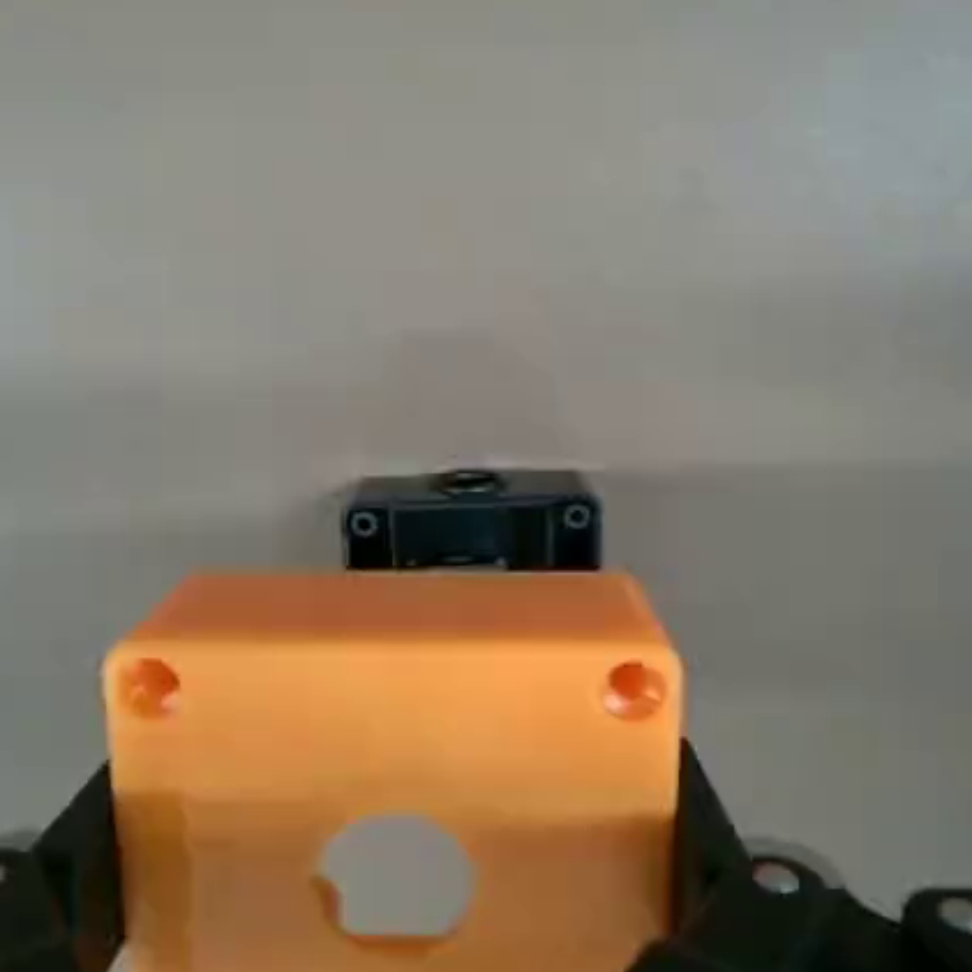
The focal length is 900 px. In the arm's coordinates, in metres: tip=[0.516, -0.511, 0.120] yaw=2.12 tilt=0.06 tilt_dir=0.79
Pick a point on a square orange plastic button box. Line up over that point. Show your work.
Square orange plastic button box: at (393, 774)
Spot straight below the gripper: (434, 558)
Offset right in the image ≈ -0.001 m
Offset up in the image ≈ 0.017 m, ignoring height (the point only appears below the landing spot because of the viewpoint)
Image right, in the arm's axes = (cos(yaw), sin(yaw)) = (cos(2.12), sin(2.12)) = (-0.522, 0.853)
Image up, in the arm's axes = (-sin(yaw), cos(yaw)) = (-0.853, -0.522)
Move = offset right × image right + offset up × image up = -0.001 × (-0.522, 0.853) + 0.017 × (-0.853, -0.522) = (-0.014, -0.010) m
New position = tip + move = (0.516, -0.511) + (-0.014, -0.010) = (0.502, -0.521) m
Length of the move = √((-0.014)² + (-0.010)²) = 0.017 m
Lined up to begin with (within 0.02 m)? 0.017 < 0.02, so yes
